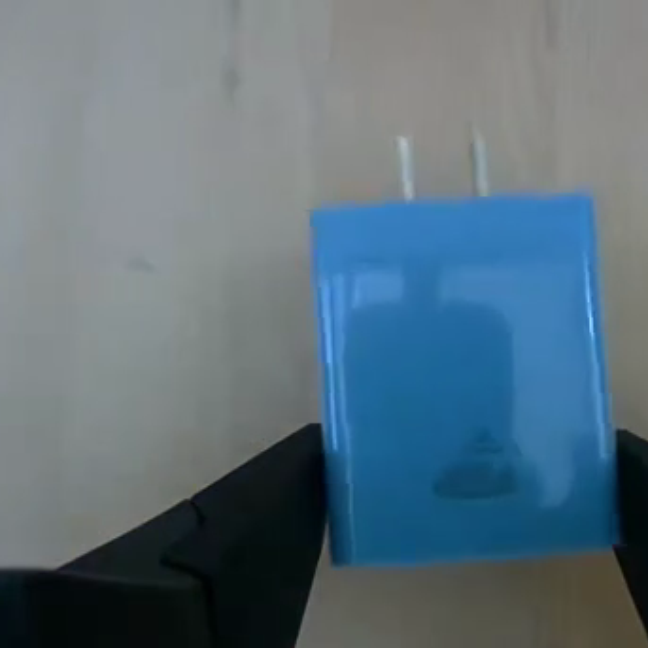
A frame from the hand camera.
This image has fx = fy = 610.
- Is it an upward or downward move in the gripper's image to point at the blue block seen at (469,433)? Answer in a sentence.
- The answer is up.
